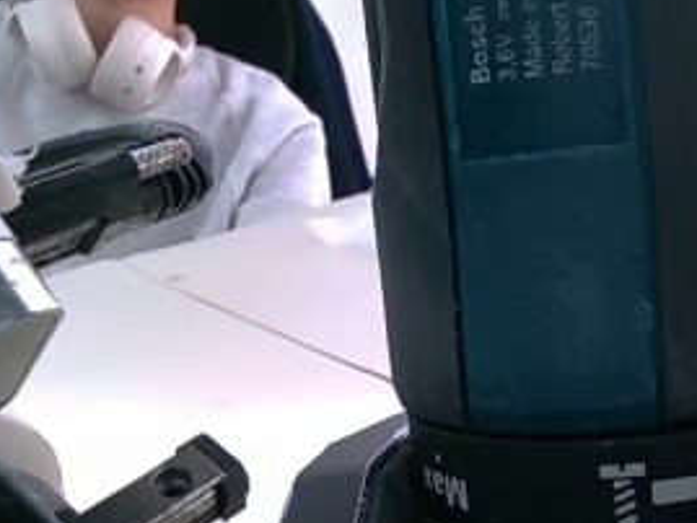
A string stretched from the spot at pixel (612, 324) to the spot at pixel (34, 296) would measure 5.1 centimetres.
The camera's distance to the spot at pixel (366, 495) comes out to 8.0 centimetres.
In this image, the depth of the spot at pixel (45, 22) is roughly 105.5 centimetres.
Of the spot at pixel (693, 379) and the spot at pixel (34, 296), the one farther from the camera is the spot at pixel (34, 296).
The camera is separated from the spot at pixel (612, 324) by 7.0 centimetres.
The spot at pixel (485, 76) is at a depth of 7.2 centimetres.
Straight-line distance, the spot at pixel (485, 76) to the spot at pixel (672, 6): 1.4 centimetres.
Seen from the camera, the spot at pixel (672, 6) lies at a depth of 6.7 centimetres.
